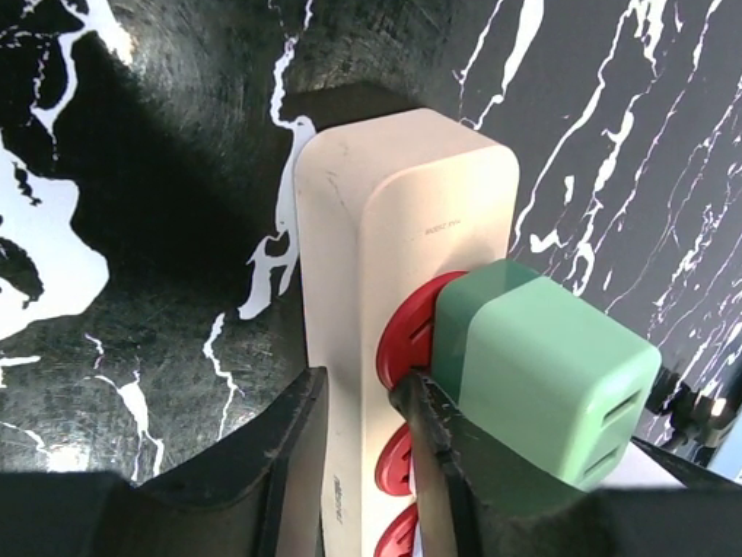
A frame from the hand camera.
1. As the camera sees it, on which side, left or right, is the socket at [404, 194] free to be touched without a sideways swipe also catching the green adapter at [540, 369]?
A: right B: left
B
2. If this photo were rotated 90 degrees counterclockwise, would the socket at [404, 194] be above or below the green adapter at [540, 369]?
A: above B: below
B
